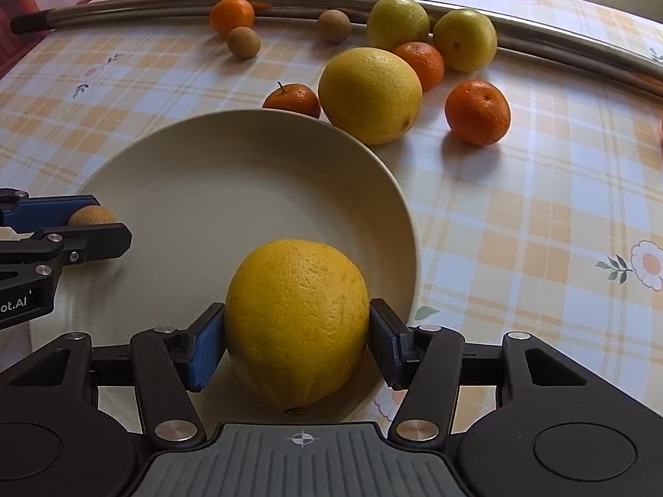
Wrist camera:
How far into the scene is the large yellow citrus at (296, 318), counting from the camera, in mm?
It's about 111 mm away.
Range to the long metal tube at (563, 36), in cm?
I'd say 24.1 cm.
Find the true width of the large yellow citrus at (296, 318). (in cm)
Around 4.3 cm, I'd say.
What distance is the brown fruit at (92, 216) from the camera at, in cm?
About 19.7 cm.
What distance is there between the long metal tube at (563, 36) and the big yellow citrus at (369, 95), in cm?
My estimate is 18.3 cm.
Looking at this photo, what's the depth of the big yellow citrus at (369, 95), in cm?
20.3 cm.
